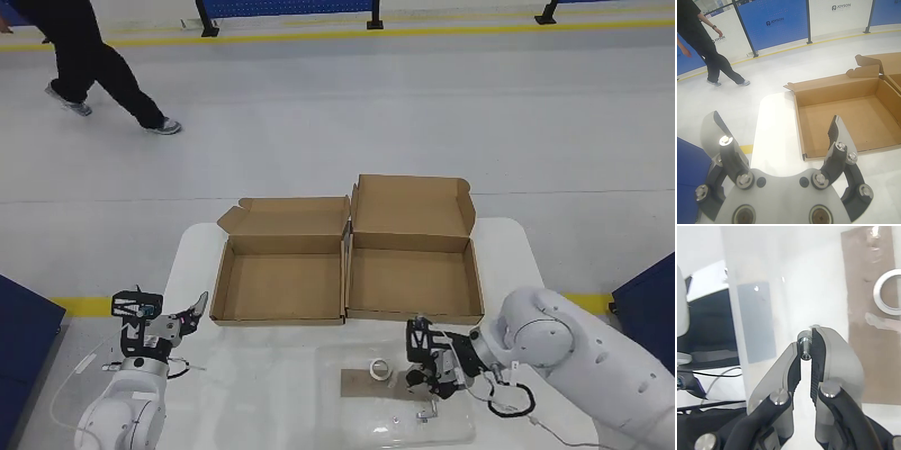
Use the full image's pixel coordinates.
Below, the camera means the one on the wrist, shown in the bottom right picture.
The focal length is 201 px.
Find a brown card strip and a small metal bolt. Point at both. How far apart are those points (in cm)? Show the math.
Brown card strip: at (877, 365), depth ~ 23.9 cm
Small metal bolt: at (804, 348), depth ~ 12.3 cm
Offset across the image ~ 9.2 cm
Depth offset = 23.9 - 12.3 = 11.6 cm
Total distance = sqrt(offset across the image**2 + depth offset**2) = sqrt(9.2**2 + 11.6**2) = 14.8 cm
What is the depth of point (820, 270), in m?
0.265
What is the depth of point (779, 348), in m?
0.294
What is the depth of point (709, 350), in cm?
78.3
